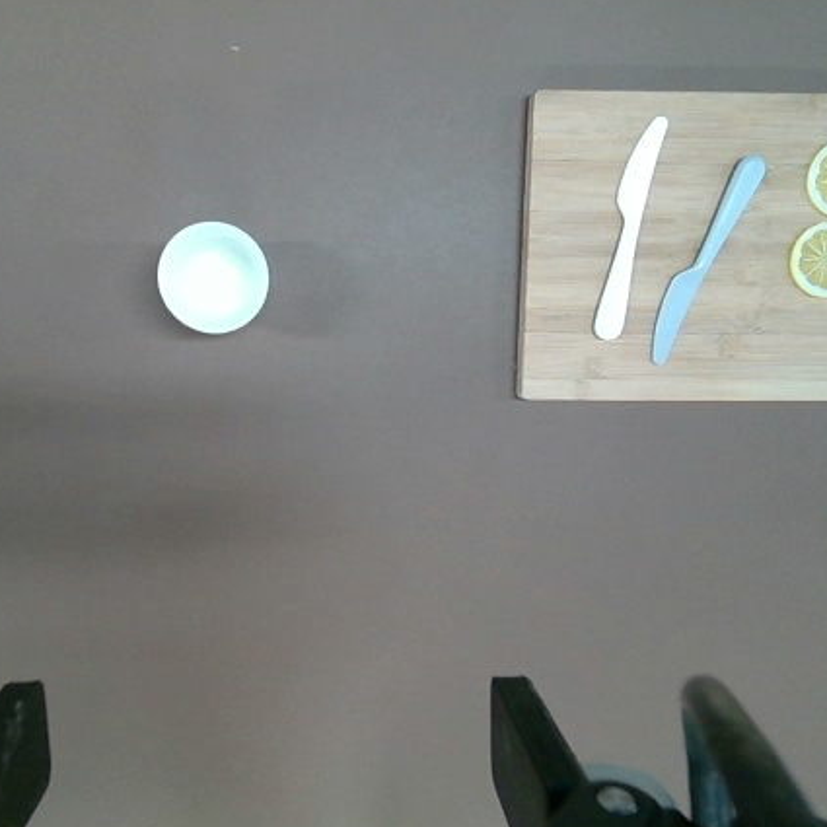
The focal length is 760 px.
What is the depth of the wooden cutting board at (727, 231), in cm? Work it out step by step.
Real size: about 23.7 cm
Edges: (725, 399), (729, 94)
Size in the image = sqrt((729 - 725)^2 + (399 - 94)^2) = 305 px
Distance = focal length * real size / size in the image = 760 * 23.7 / 305 = 59.1 cm
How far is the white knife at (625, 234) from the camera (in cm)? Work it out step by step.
Real size: about 16.8 cm
Edges: (602, 339), (651, 123)
Size in the image = sqrt((651 - 602)^2 + (339 - 123)^2) = 221 px
Distance = focal length * real size / size in the image = 760 * 16.8 / 221 = 57.8 cm
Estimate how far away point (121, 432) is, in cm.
61.4
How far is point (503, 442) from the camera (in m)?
0.620
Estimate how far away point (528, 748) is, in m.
0.120
